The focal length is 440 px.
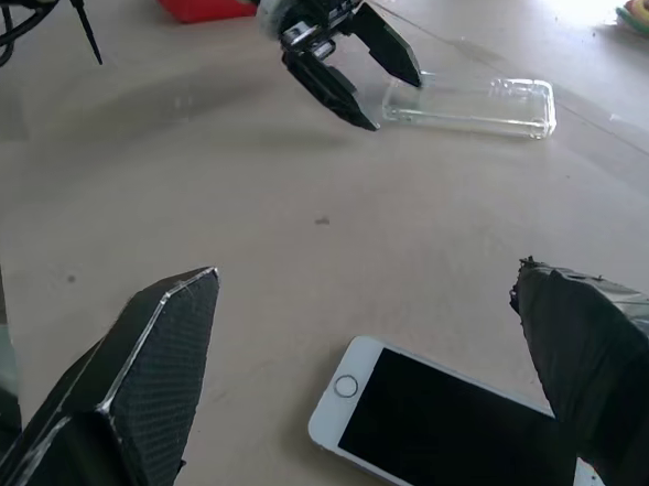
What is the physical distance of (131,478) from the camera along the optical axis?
0.205 ft

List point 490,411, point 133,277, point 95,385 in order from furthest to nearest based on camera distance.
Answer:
point 133,277 → point 490,411 → point 95,385

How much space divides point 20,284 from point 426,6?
0.460m

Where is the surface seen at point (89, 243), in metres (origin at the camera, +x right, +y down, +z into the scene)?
(-0.145, 0.000, 0.266)

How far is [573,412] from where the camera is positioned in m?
0.076

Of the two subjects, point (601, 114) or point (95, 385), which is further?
point (601, 114)

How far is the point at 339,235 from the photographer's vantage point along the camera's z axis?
25.7cm

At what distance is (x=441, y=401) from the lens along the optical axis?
0.598ft

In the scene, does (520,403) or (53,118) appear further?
(53,118)

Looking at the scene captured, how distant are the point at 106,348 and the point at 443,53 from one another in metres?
0.403

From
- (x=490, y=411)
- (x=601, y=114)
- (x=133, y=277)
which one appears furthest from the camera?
(x=601, y=114)

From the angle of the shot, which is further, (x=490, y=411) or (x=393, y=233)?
(x=393, y=233)

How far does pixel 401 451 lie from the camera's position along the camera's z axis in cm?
17.1

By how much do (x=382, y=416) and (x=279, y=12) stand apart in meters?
0.272

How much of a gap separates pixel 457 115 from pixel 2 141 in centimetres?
36.3

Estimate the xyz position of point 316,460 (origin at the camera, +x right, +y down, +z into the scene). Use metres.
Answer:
(-0.003, 0.088, 0.175)

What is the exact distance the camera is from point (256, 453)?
0.583 ft

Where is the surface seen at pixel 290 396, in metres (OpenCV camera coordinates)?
(-0.015, 0.068, 0.193)

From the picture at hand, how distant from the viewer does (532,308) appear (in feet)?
0.302

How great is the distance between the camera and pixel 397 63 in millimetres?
339

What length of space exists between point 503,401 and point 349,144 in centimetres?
19.9

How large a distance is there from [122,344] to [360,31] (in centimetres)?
32.8

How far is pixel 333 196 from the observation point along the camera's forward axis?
28.0 cm
